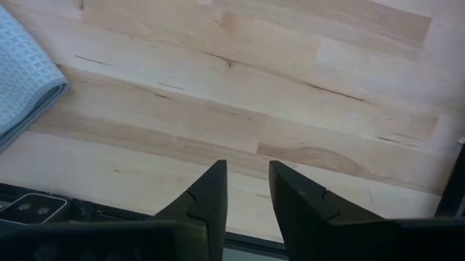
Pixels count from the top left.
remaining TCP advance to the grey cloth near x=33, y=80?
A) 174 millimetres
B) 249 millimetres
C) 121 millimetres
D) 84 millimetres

C

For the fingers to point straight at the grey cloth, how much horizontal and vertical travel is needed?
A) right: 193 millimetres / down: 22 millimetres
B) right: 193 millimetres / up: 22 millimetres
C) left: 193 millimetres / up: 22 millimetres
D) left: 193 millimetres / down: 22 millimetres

C

